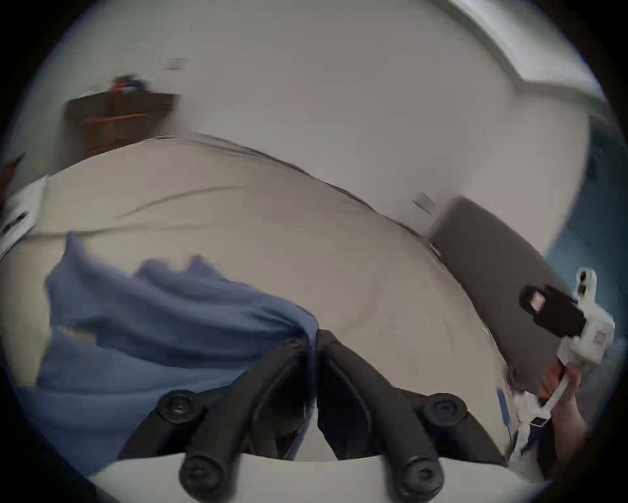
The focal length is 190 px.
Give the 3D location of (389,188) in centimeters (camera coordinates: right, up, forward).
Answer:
(51.7, 43.7, 117.0)

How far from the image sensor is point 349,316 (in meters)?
0.332

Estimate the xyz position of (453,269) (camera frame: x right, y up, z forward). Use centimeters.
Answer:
(94.0, -11.3, 102.9)

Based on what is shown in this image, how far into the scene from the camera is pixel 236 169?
65.2 cm

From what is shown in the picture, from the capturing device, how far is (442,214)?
126.3 cm

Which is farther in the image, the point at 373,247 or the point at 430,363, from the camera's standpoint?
the point at 373,247

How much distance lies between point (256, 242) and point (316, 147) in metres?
0.902

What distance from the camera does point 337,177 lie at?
113.1 cm

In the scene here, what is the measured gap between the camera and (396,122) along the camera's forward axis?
90.6cm

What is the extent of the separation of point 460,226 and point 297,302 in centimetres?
134.8

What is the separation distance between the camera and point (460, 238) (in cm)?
104.5

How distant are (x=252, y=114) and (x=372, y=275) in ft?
3.657

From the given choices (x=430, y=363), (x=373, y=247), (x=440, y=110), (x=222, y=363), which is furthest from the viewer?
(x=440, y=110)

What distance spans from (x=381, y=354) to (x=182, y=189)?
59.3 cm

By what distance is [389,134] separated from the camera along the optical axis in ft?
3.134

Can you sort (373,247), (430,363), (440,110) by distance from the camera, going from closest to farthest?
(430,363) < (373,247) < (440,110)

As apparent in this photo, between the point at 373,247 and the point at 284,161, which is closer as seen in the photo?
the point at 373,247

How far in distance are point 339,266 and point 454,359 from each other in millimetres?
414

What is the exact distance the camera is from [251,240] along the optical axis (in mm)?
375

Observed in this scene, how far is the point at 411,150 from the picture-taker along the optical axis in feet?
3.285

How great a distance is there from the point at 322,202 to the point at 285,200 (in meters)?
0.226

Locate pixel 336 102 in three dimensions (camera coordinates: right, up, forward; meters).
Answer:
(0.127, 0.870, 0.855)

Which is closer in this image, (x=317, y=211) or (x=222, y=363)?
(x=222, y=363)
